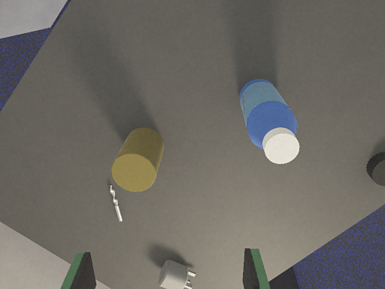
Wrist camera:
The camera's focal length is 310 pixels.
what is distance of the cylinder at <138, 159> to the camera
I need it in inches. Roughly is fine. Answer in JSON.
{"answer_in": 14}
what is distance of point <208, 112> to the camera
I need it in inches. Roughly is fine. Answer in JSON.
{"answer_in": 17}
what is distance of point <382, 32> to the camera
I need it in inches. Roughly is fine. Answer in JSON.
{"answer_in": 14}
what is distance of the bottle at <269, 121> to the camera
I need it in inches. Roughly is fine. Answer in JSON.
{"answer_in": 11}
what is distance of point <280, 123> to the camera
I need it in inches. Roughly is fine. Answer in JSON.
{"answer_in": 11}
what is distance of the charger at <174, 275> to the camera
I need it in inches. Roughly is fine. Answer in JSON.
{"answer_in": 20}
